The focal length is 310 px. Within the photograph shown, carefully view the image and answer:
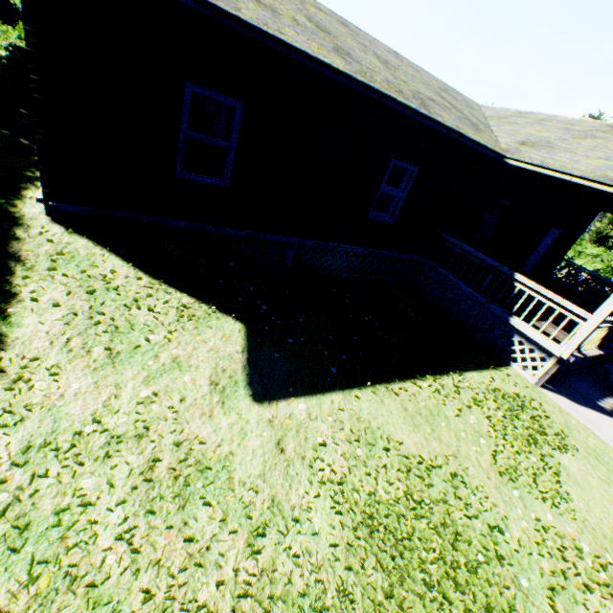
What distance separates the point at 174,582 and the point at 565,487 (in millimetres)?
5985

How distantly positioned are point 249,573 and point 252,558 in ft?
0.43

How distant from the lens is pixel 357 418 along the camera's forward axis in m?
4.81

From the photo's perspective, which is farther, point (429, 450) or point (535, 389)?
point (535, 389)

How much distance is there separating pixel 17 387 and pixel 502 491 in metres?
6.54

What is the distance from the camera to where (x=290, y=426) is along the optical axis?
4.29 meters

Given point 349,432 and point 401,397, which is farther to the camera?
point 401,397

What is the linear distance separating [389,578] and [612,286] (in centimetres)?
1715

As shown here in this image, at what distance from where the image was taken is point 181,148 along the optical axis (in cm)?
578

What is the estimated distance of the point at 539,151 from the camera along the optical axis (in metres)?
7.95

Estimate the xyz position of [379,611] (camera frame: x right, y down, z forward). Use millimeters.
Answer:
(694, 2889, 2902)

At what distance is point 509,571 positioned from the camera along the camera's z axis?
11.9 feet

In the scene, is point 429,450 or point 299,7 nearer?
point 429,450

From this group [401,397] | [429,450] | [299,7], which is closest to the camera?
[429,450]

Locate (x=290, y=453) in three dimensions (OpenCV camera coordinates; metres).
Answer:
(-0.21, 1.91, 3.98)

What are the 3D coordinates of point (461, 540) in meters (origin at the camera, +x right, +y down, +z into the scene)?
(1.85, 2.80, 3.67)

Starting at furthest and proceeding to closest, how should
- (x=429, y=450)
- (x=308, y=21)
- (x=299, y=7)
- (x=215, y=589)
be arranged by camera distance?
(x=299, y=7), (x=308, y=21), (x=429, y=450), (x=215, y=589)

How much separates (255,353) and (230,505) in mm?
2290

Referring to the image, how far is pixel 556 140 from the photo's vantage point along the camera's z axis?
879cm

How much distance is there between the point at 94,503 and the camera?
2869mm

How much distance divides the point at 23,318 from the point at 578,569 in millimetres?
7940

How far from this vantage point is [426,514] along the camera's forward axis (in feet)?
12.7

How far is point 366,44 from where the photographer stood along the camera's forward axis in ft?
28.3
